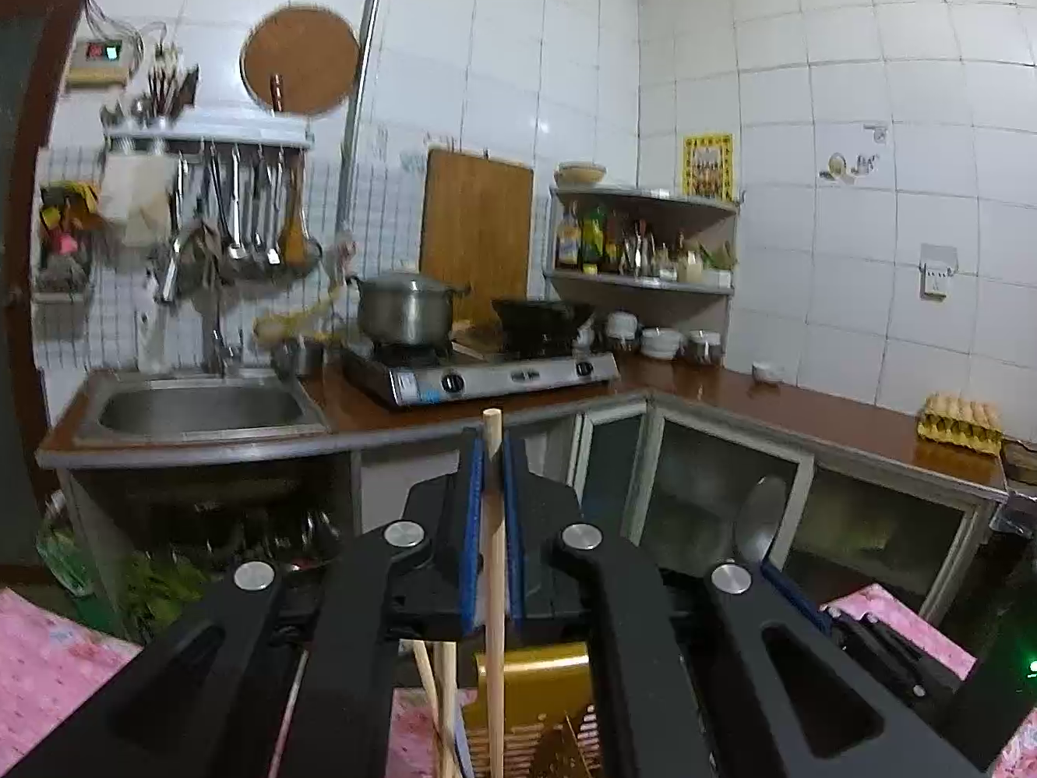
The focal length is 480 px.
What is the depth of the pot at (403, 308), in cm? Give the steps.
True size ≈ 17.5 cm
Edges: (403, 345), (409, 272)
Size in pixels = sqrt((409 - 403)^2 + (345 - 272)^2) = 73 px
Distance = focal length * true size / size in pixels = 480 * 17.5 / 73 = 115.1 cm
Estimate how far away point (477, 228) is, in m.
1.61
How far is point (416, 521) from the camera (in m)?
0.09
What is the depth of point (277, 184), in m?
1.19
